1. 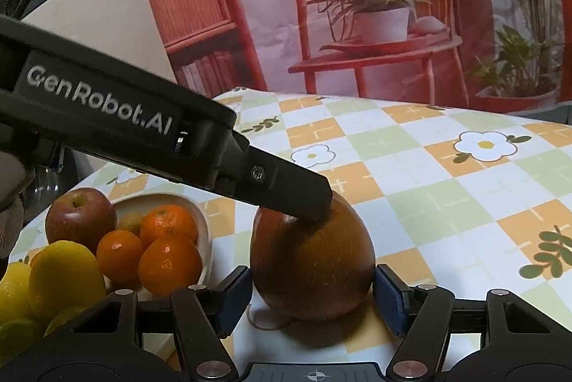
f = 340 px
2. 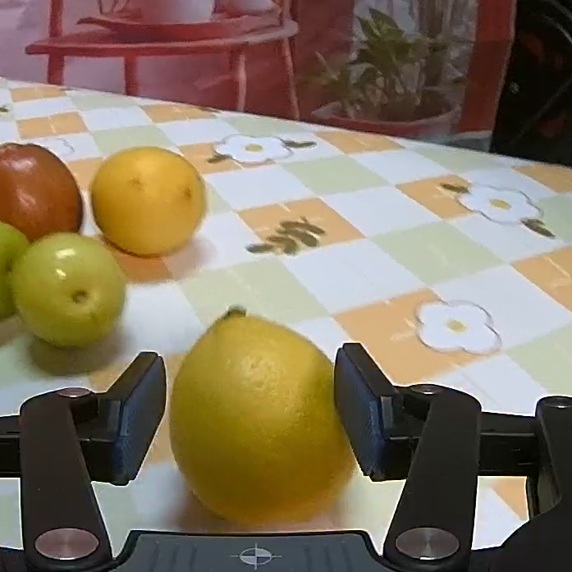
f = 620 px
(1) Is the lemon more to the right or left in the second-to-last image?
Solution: Left.
